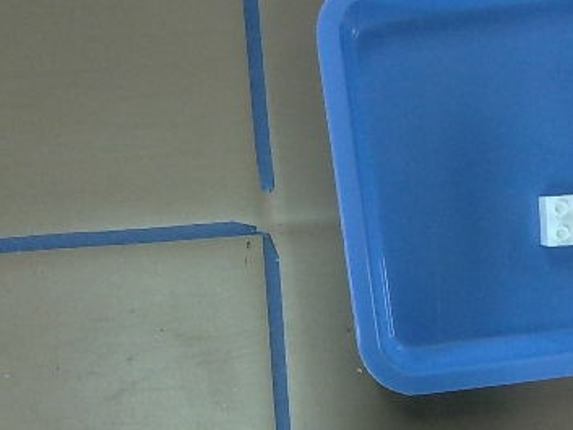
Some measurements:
Give me the depth of the spot at (163, 331).
[1] 33.5 inches
[2] 20.3 inches
Answer:
[2] 20.3 inches
Give me the depth of the spot at (72, 398).
[1] 10.5 inches
[2] 20.6 inches
[3] 79.5 inches
[4] 40.4 inches
Answer:
[2] 20.6 inches
Give me the depth of the spot at (245, 257).
[1] 29.3 inches
[2] 62.8 inches
[3] 20.1 inches
[4] 42.9 inches
Answer:
[3] 20.1 inches
Give me the depth of the spot at (327, 377).
[1] 3.4 inches
[2] 19.9 inches
[3] 11.1 inches
[4] 6.1 inches
Answer:
[2] 19.9 inches
Give me the depth of the spot at (73, 408).
[1] 41.7 inches
[2] 20.6 inches
Answer:
[2] 20.6 inches
Give me the depth of the spot at (551, 247).
[1] 11.6 inches
[2] 7.0 inches
[3] 4.2 inches
[4] 19.3 inches
Answer:
[4] 19.3 inches
Checking: how far is the spot at (73, 408) from the spot at (245, 257)?
[1] 11.3 inches
[2] 6.2 inches
Answer:
[2] 6.2 inches
